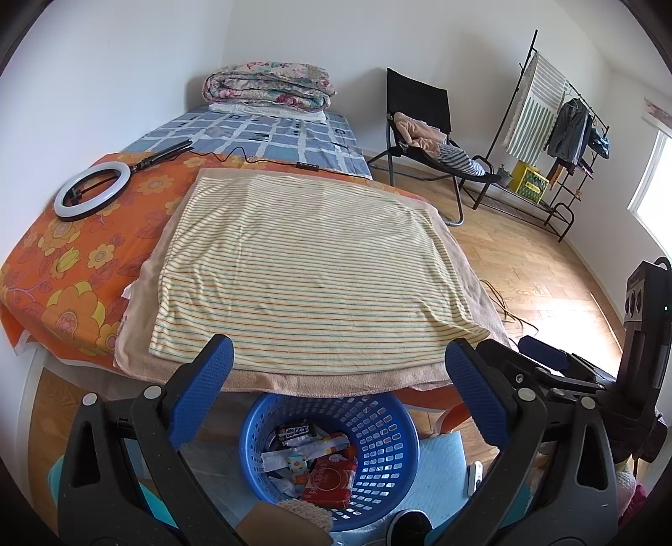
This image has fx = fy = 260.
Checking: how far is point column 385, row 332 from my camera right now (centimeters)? 37.3 centimeters
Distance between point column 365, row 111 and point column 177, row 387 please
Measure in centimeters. 206.5 centimeters
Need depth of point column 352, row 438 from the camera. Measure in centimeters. 46.7 centimeters
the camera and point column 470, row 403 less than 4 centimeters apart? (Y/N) N
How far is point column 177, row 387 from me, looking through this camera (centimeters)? 7.1 centimeters
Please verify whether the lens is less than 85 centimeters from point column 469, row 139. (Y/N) N
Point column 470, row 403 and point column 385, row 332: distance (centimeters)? 29.6 centimeters
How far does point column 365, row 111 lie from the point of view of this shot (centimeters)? 172.0 centimeters
